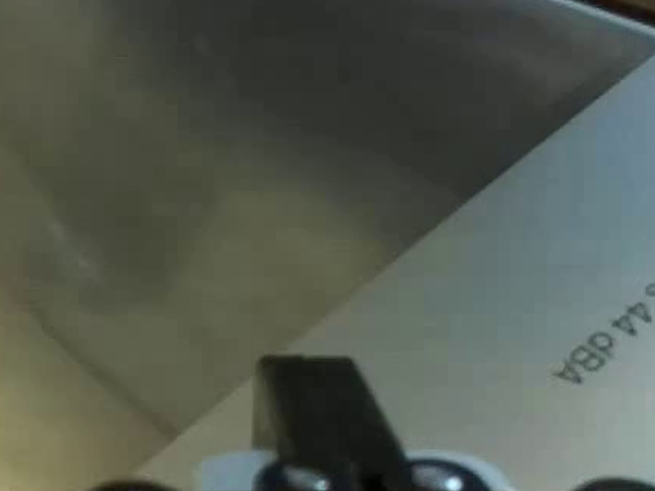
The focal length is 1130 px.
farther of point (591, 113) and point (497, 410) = Point (591, 113).
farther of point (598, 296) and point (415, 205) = Point (415, 205).
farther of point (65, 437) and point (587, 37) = Point (587, 37).
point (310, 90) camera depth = 29.5 cm.
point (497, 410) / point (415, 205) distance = 6.4 cm.
